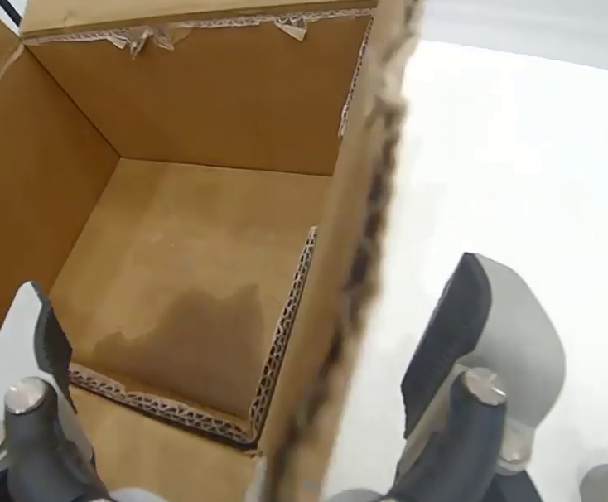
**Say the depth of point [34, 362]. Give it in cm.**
8.0

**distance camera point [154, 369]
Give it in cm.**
33.0

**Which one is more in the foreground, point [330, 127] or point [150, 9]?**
point [150, 9]

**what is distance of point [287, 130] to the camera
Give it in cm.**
34.4

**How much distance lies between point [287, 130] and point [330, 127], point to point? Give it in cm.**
3.8

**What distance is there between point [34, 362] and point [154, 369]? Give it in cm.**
27.2

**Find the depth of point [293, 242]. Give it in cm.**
36.0

